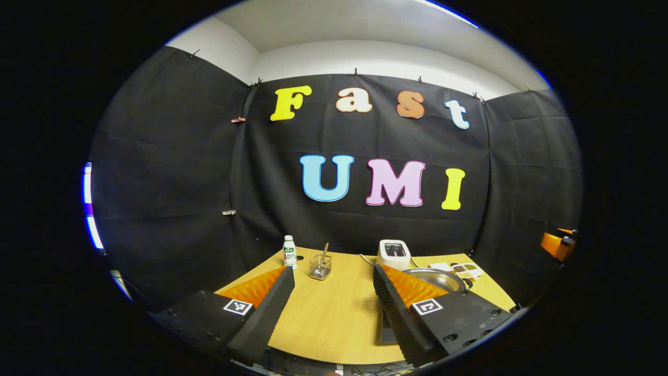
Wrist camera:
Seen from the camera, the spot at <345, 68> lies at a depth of 101 cm.
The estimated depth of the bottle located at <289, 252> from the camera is 70 cm.
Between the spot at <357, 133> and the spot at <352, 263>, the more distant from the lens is the spot at <357, 133>.
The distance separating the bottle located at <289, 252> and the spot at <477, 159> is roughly 136 cm.
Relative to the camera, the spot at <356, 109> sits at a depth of 101 cm.
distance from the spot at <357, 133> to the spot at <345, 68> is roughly 71 cm
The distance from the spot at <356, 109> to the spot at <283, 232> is 106 cm.
